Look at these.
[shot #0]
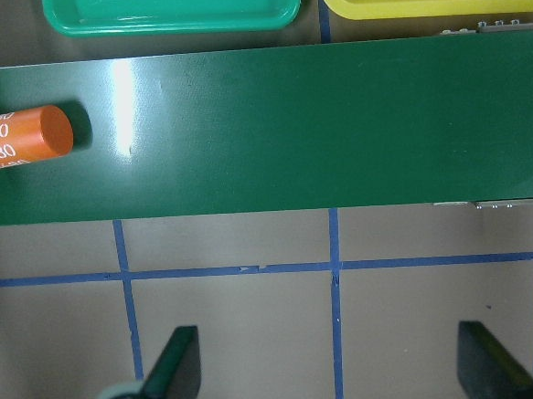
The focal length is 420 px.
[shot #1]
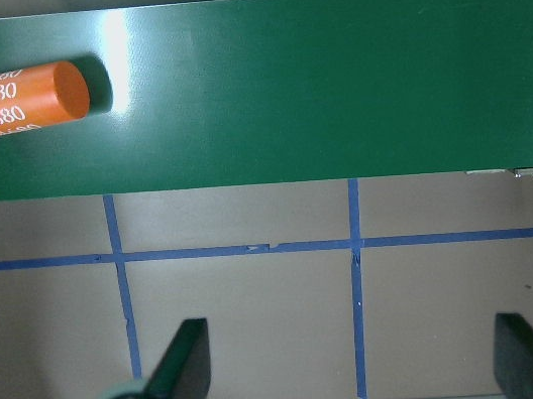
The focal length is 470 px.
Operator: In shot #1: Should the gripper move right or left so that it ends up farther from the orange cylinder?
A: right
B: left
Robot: A
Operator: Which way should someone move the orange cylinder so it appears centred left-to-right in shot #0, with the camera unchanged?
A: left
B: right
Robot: B
